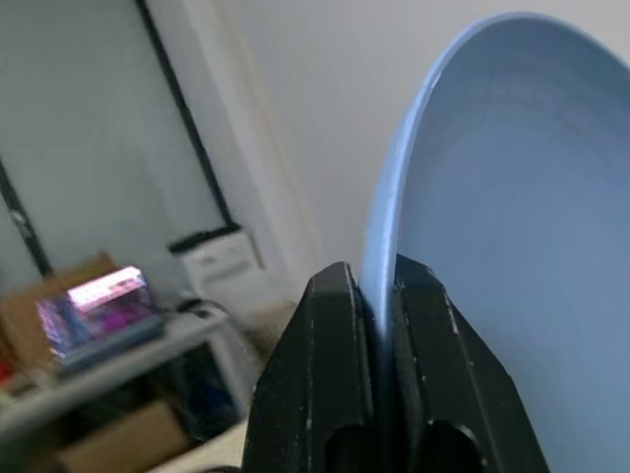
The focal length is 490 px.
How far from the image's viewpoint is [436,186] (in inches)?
4.76

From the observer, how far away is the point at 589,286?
0.157m

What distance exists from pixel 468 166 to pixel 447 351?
0.077 meters

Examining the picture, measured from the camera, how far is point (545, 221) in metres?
0.148

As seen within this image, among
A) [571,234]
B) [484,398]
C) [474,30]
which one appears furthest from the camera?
[571,234]

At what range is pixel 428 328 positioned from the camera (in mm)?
68

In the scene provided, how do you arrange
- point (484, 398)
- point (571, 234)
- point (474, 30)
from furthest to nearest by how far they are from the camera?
point (571, 234)
point (474, 30)
point (484, 398)

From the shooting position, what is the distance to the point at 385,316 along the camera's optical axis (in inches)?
2.94

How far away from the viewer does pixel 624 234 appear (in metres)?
0.175

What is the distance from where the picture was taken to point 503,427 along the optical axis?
0.197 ft

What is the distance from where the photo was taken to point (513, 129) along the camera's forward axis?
0.144m

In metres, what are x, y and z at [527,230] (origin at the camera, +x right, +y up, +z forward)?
(0.062, 0.002, 0.142)

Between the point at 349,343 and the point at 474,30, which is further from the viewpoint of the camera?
the point at 474,30

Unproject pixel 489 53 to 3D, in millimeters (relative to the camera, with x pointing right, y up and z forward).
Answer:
(47, 49, 132)

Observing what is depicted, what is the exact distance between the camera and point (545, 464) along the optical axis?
0.192 feet

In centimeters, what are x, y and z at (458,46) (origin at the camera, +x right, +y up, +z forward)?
(3.4, 4.6, 11.7)

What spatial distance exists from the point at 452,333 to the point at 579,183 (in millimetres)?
123

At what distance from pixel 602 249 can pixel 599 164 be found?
0.031 metres

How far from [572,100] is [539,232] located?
4.9 centimetres

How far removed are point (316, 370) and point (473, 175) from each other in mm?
86

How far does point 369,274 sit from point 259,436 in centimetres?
3.2

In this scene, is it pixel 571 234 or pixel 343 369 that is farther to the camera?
pixel 571 234
